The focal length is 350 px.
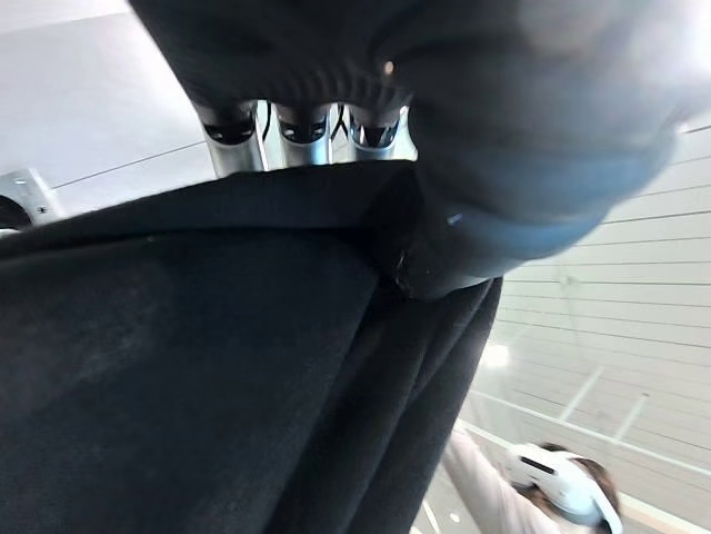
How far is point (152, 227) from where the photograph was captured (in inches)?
3.50

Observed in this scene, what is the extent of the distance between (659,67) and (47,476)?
12.8cm

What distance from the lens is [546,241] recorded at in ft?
0.269

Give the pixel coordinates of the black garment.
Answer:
[200,378]

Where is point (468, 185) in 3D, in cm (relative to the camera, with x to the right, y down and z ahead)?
(2.1, -2.1, 7.1)

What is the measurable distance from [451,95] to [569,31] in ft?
0.060

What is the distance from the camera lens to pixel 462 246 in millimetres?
87

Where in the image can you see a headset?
[554,485]

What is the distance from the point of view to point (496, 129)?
0.061 metres

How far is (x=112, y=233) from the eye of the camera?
0.282 ft

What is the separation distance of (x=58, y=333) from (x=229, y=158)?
2.90 inches

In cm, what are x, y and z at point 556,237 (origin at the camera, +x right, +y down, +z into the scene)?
(4.5, -1.2, 8.1)

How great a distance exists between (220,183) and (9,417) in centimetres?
6.7

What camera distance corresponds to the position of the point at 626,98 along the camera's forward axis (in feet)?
0.190

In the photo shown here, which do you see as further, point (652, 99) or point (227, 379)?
point (227, 379)

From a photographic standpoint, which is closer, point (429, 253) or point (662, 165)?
point (662, 165)

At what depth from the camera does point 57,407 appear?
7.0 centimetres

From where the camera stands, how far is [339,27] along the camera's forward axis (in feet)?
0.200
